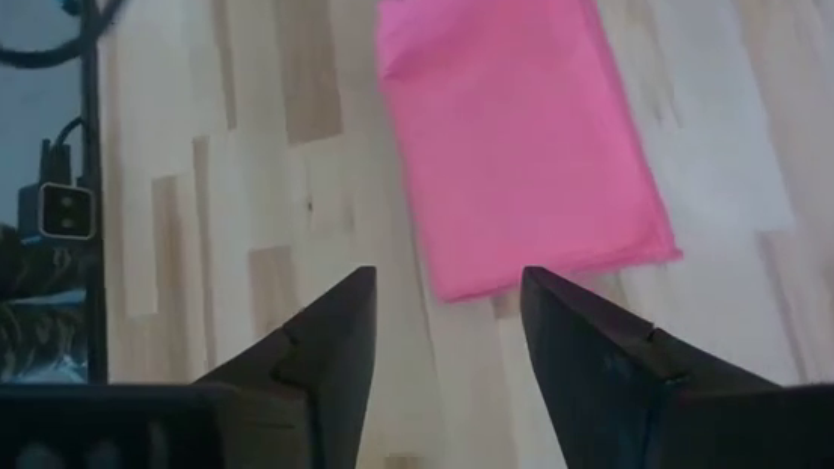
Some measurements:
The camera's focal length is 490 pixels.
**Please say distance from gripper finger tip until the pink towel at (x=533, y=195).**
Around 21.8 centimeters.

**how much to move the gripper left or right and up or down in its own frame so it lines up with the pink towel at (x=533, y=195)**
7.2 centimeters right, 5.1 centimeters down.

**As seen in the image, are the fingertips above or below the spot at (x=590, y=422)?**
Above.

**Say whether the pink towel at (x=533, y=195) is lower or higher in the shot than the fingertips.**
Higher.

